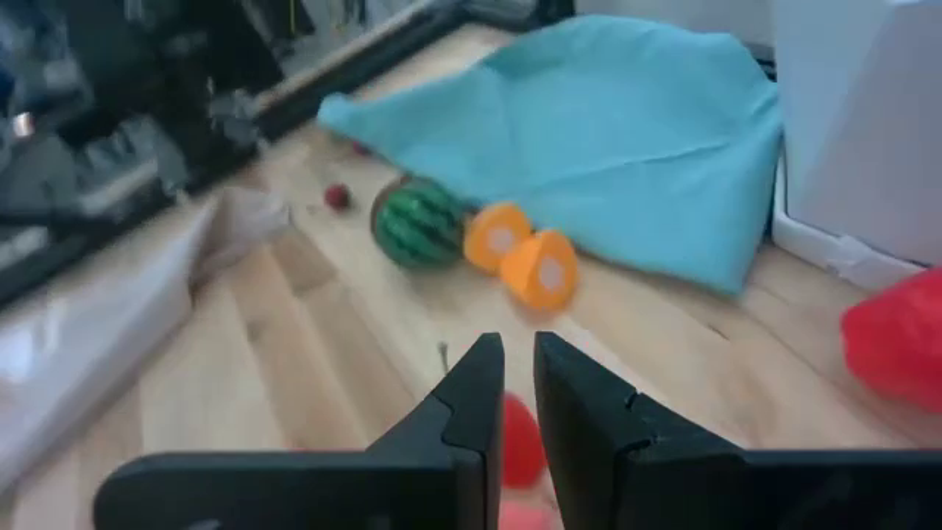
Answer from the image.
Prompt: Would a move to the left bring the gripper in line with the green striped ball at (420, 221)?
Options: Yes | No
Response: Yes

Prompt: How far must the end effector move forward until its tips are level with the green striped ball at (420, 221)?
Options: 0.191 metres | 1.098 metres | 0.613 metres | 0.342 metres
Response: 0.191 metres

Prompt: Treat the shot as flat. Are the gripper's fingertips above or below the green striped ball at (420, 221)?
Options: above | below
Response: below

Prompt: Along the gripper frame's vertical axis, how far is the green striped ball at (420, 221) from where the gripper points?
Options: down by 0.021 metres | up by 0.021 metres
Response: down by 0.021 metres

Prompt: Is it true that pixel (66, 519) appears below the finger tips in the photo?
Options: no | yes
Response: yes

